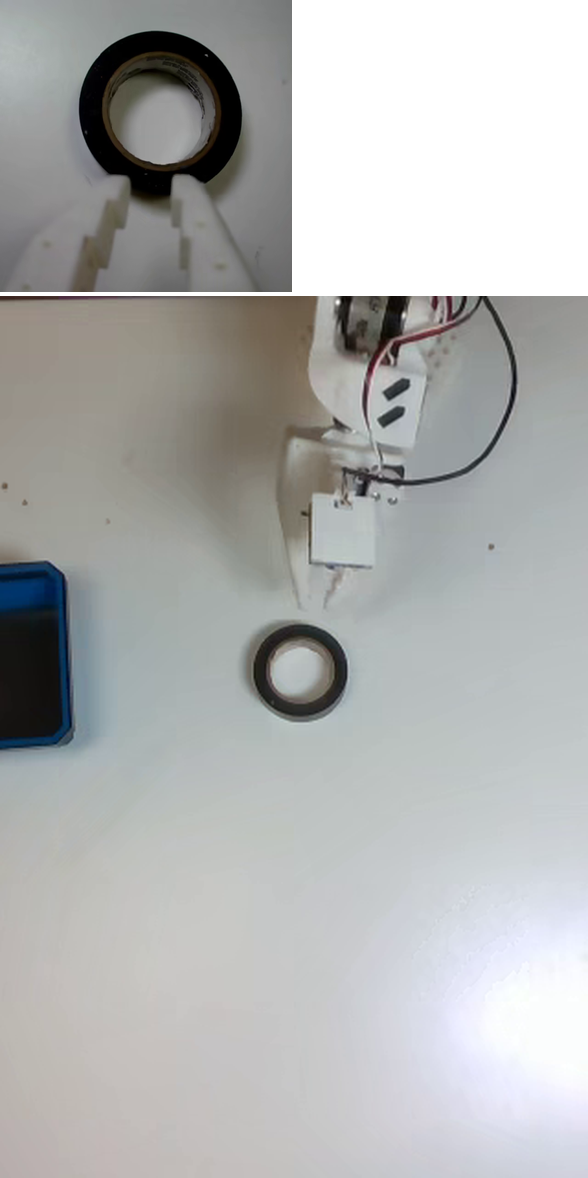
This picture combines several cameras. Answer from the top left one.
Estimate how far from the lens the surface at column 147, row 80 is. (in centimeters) Close to 20.0 cm.
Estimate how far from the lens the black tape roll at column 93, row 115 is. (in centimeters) 15.8 cm, roughly.
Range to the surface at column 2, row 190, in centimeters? 16.3 cm or so.
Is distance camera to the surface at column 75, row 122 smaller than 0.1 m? No
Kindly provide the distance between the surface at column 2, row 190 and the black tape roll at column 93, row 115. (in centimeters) The distance is about 13.0 cm.
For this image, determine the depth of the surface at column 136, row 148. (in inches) I'd estimate 7.4 in.
